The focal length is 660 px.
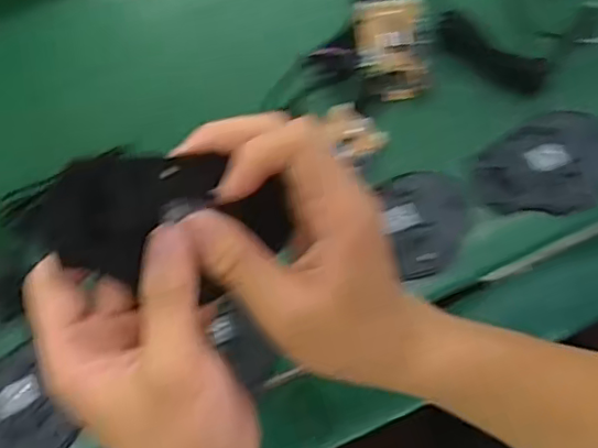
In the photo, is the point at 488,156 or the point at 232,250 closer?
the point at 232,250

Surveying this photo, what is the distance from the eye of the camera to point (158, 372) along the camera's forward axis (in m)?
0.265

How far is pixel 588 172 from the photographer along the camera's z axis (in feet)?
1.723

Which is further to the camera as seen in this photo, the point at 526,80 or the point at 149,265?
the point at 526,80

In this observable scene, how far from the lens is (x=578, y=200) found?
18.70 inches

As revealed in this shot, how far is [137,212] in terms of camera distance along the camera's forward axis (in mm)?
280

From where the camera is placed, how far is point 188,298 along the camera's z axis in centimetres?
27.8

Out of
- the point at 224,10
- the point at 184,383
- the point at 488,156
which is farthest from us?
the point at 224,10

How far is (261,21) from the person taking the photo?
577 millimetres

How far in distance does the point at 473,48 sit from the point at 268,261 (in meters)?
0.324

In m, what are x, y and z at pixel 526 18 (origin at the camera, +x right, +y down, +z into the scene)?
(0.187, -0.169, 0.530)

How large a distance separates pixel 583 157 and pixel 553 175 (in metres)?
0.066

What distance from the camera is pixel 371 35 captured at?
51.8 cm

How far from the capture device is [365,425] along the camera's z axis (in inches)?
17.20

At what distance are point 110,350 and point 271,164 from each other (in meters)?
0.107

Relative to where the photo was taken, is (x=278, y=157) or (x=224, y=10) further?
(x=224, y=10)

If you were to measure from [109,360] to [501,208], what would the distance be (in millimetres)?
319

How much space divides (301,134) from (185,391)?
112mm

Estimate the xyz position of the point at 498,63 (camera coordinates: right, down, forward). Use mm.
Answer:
(158, -128, 516)

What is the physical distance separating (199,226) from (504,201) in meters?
0.288

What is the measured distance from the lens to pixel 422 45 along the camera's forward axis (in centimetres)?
52.2

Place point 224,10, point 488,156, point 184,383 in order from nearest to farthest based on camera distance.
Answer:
1. point 184,383
2. point 488,156
3. point 224,10

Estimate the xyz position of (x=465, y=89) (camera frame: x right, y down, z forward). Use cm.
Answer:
(13.6, -11.0, 53.0)
